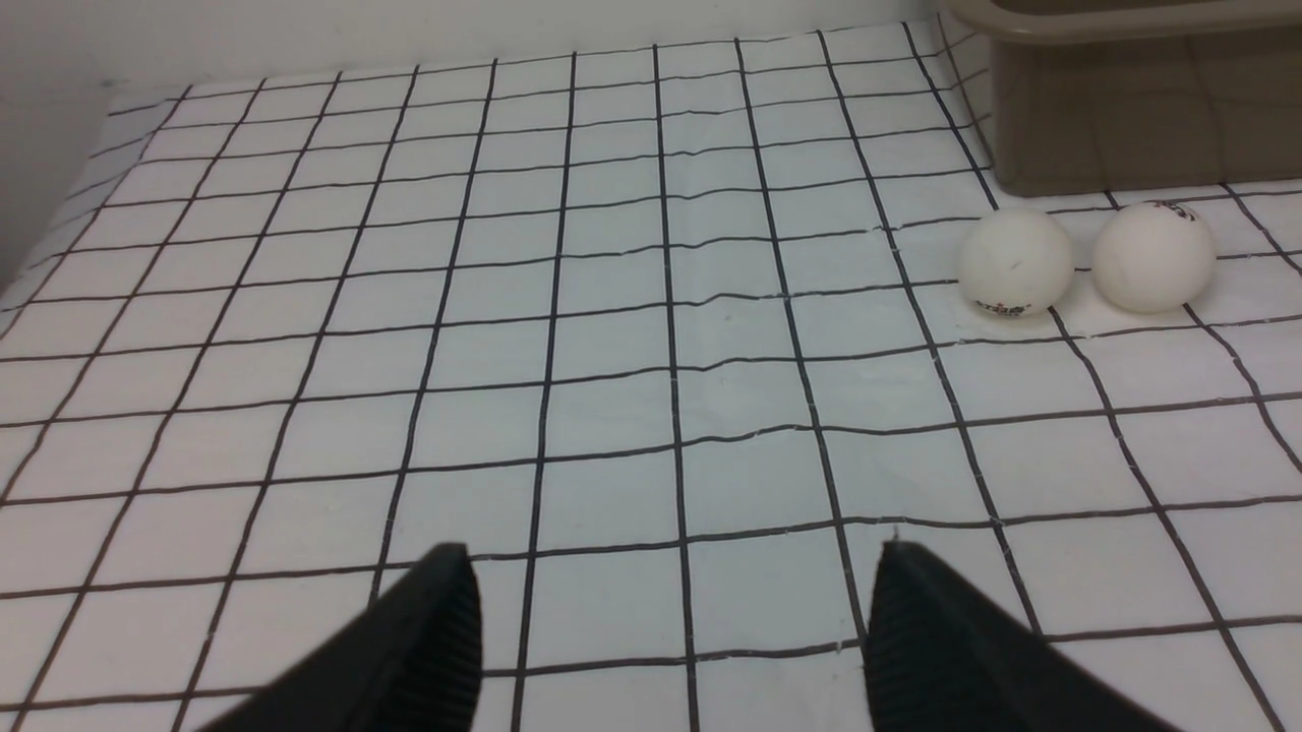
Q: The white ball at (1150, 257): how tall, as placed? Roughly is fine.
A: 4 centimetres
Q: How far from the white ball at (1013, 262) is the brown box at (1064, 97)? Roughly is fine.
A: 8 centimetres
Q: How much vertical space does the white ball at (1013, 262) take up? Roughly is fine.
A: 4 centimetres
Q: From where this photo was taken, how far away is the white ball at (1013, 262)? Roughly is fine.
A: 32 centimetres
